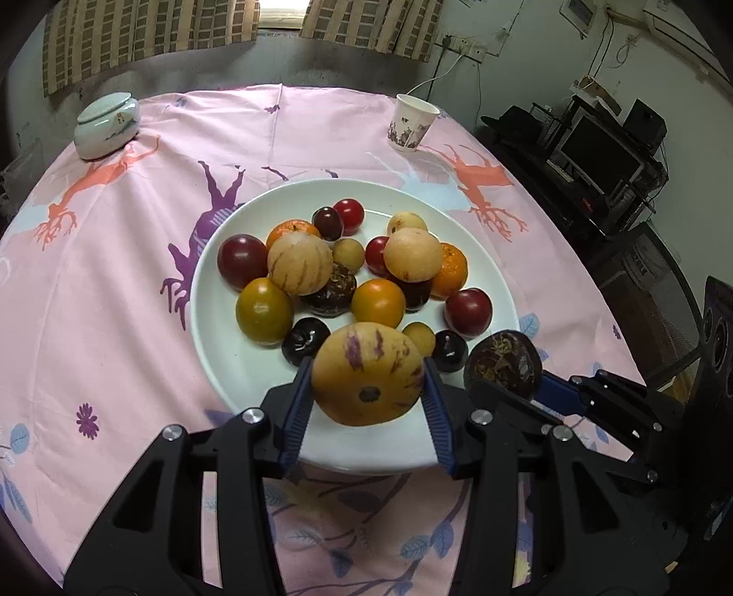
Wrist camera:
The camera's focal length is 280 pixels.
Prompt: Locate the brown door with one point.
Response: I can't see the brown door here.

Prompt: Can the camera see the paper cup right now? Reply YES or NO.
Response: YES

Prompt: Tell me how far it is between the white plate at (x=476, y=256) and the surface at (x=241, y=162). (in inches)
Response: Roughly 12 inches.

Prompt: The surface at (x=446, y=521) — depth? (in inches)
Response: The depth is 6 inches.

